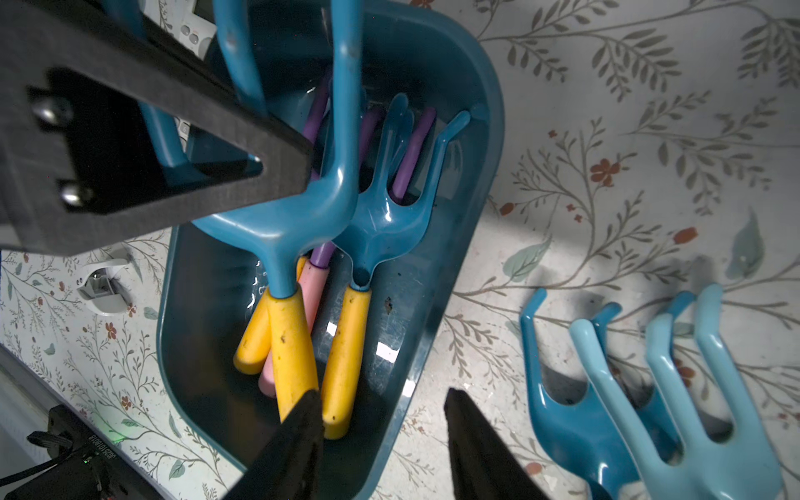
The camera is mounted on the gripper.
**Question:** Give the lateral move that would center the gripper on the yellow handle at pixel column 340, row 382. Give it in cm.
**Answer:** 3.1 cm left

**Question:** Would moving the gripper 2 cm in its pointing direction leave it still before the yellow handle at pixel column 340, row 382? Reply YES or NO.
**Answer:** YES

